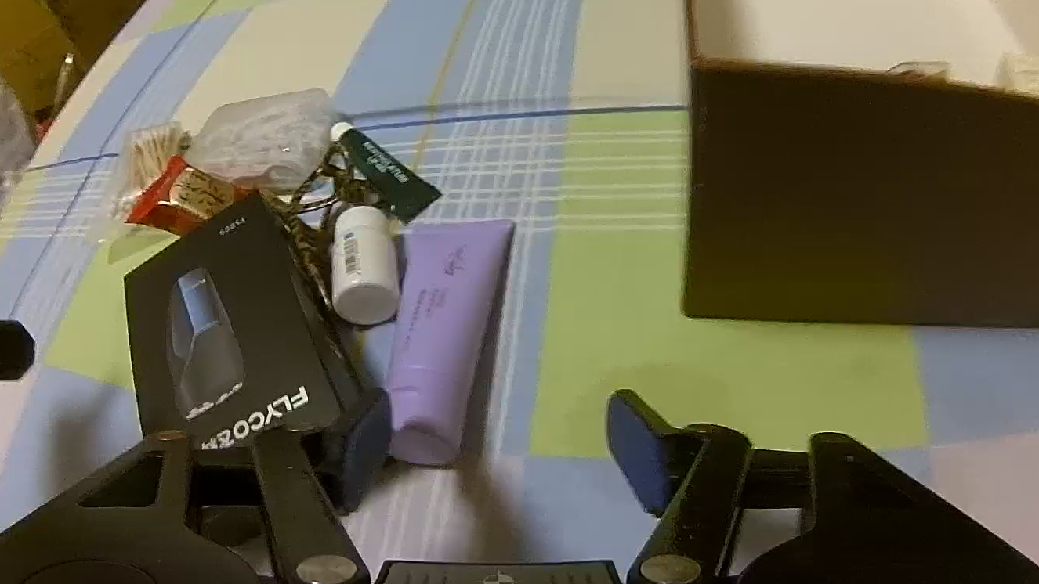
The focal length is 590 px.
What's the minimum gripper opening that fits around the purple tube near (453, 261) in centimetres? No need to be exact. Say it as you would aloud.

three centimetres

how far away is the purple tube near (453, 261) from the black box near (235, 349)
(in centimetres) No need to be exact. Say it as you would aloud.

nine centimetres

